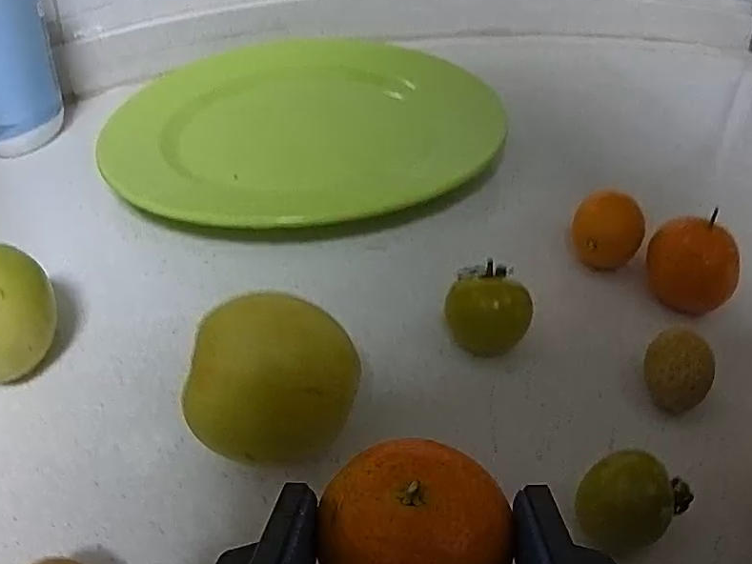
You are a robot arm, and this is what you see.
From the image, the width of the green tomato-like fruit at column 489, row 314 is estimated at 3.0 centimeters.
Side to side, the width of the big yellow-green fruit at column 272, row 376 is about 4.5 centimeters.
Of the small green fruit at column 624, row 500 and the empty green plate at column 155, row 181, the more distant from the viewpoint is the empty green plate.
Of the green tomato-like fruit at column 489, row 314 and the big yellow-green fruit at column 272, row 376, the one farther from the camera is the green tomato-like fruit.
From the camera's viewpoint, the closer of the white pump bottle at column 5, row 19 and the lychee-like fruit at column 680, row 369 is the lychee-like fruit.
